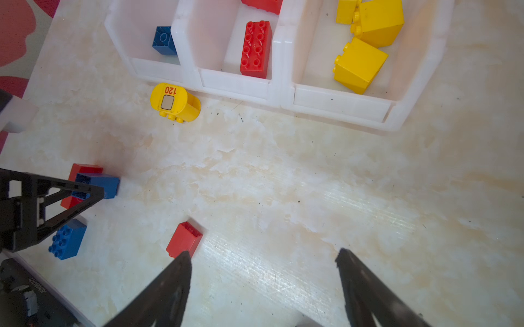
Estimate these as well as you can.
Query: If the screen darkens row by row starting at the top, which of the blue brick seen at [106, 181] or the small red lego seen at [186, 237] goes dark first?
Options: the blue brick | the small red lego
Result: the blue brick
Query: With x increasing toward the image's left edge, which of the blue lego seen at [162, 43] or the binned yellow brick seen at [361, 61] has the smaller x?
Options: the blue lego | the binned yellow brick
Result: the binned yellow brick
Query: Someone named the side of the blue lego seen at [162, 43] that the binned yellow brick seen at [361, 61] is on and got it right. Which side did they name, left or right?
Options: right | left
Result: right
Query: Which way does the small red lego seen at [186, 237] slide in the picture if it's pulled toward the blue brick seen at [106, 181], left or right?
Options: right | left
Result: left
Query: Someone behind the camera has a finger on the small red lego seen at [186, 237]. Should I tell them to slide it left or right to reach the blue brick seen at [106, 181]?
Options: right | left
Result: left
